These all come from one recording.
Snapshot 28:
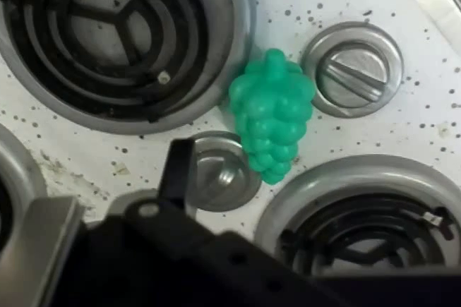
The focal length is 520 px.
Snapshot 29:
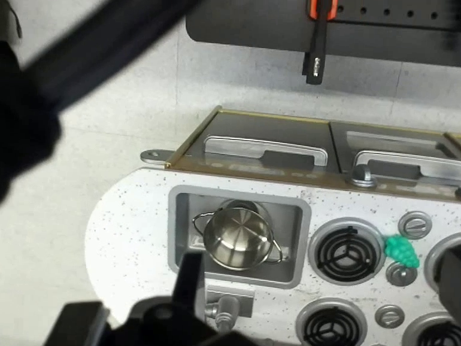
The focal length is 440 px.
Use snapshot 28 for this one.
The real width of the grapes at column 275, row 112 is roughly 4.4 cm.
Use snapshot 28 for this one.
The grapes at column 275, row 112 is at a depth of 24.8 cm.
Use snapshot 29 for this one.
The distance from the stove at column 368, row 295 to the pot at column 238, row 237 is 26.5 cm.
